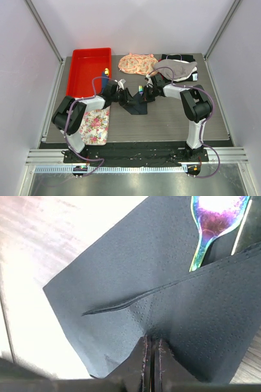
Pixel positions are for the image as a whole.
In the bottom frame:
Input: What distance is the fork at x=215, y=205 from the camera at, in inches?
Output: Approx. 3.9 inches
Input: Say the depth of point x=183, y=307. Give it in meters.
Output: Approx. 0.125 meters
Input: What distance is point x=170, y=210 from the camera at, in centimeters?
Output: Approx. 11.6 centimeters
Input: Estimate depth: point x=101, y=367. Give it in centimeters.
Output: Approx. 20.5 centimeters
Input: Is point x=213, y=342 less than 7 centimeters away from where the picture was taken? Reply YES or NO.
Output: NO
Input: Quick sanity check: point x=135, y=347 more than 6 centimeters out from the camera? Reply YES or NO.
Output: YES
